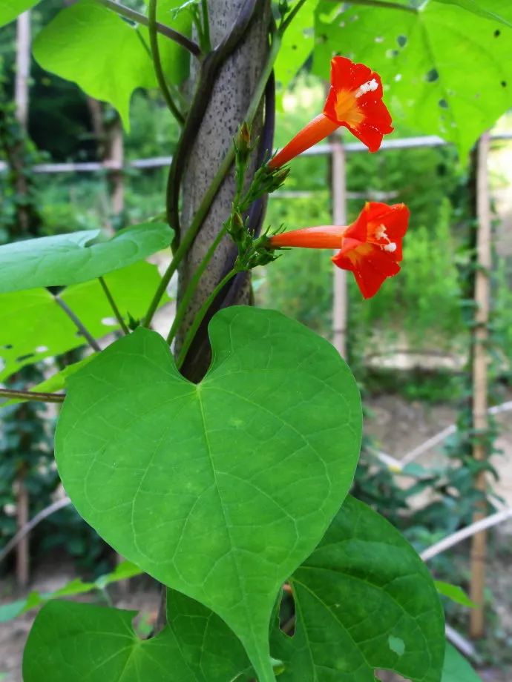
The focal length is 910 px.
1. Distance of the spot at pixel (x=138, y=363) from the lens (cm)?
23.6 cm
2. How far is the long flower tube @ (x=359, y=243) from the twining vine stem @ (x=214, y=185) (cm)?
5.3 cm
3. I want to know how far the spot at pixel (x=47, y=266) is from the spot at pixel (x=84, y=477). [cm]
5.7 cm
